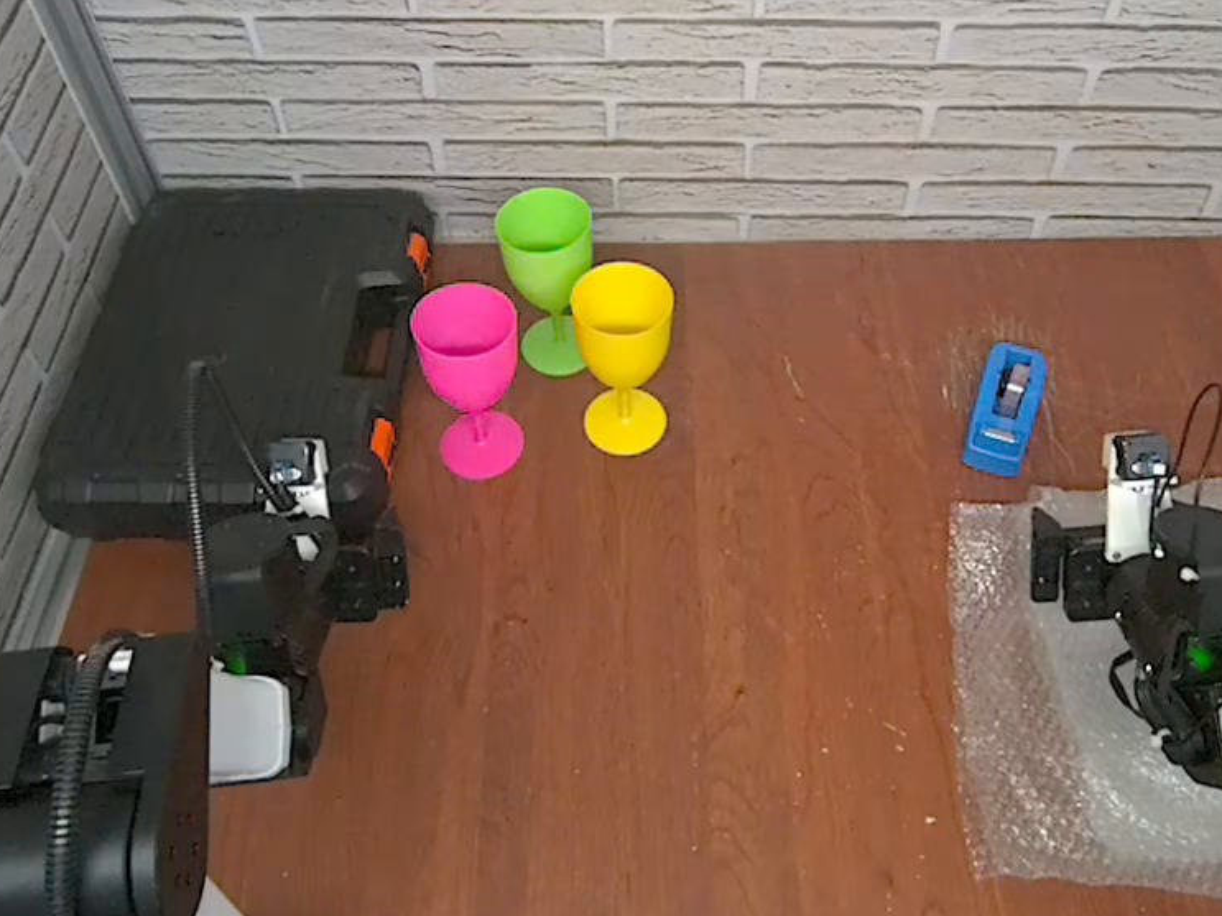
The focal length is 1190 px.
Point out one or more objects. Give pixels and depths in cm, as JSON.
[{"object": "yellow plastic wine glass", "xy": [624, 308], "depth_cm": 100.1}, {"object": "black plastic tool case", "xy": [194, 263], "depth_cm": 111.5}, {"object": "pink plastic wine glass", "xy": [469, 344], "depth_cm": 94.1}, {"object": "green plastic wine glass", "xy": [545, 234], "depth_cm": 104.9}]
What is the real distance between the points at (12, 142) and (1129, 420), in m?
1.005
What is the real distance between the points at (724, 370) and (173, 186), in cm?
58.9
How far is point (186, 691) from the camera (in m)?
0.506
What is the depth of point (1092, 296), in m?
1.207
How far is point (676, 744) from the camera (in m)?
0.906
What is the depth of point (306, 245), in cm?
112.8
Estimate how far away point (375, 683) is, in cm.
92.7
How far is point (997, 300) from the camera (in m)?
1.194
